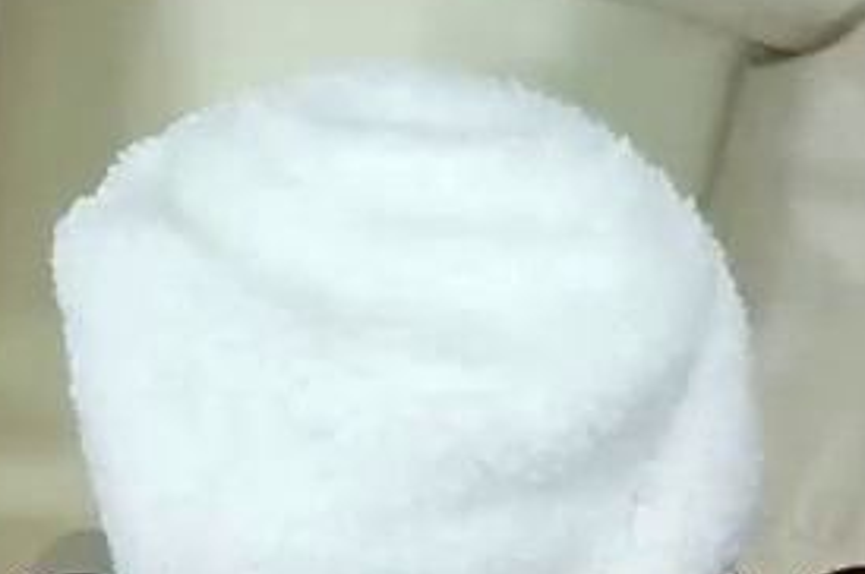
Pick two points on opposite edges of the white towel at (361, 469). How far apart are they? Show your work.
Physical size ≈ 6.1 cm
Opposite edges: (101, 519), (750, 397)
Size in the image = √((750 - 101)² + (519 - 397)²) = 660 px
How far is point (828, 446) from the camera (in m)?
0.257
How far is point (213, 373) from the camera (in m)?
0.093
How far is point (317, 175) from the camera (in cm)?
10.4
